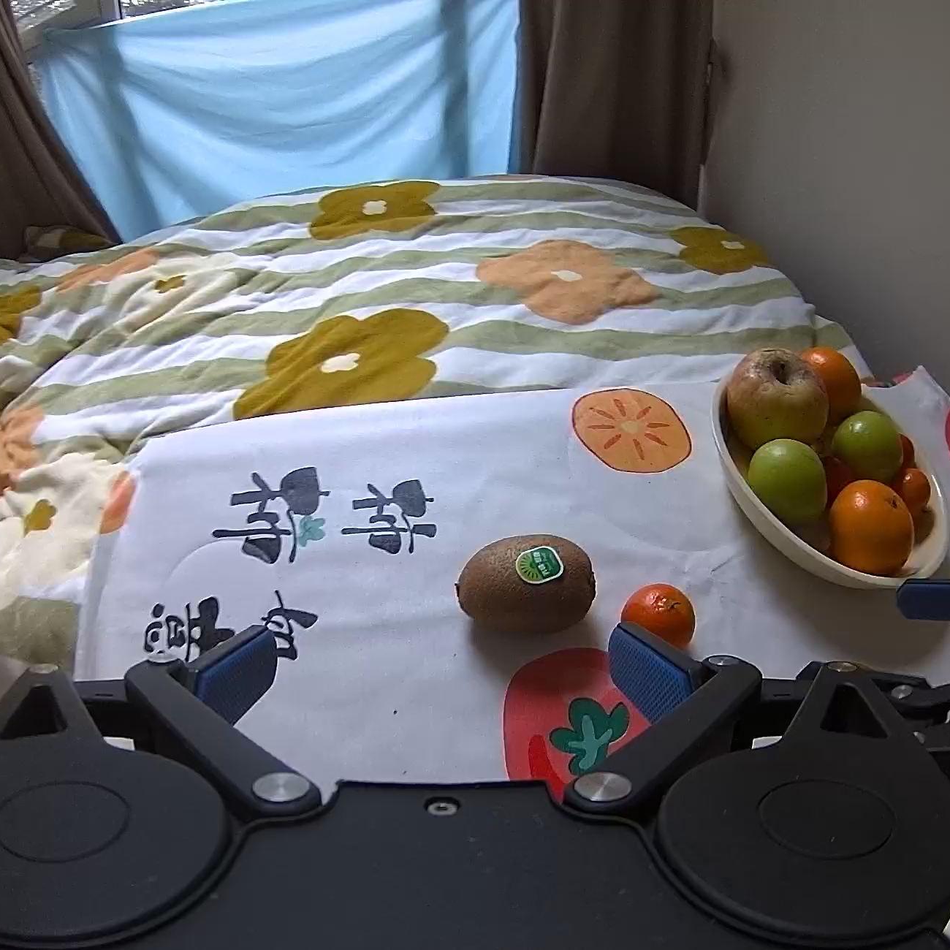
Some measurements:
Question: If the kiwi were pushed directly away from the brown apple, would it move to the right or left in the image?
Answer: Left.

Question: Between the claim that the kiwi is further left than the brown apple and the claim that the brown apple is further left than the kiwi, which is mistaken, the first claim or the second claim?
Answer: The second claim.

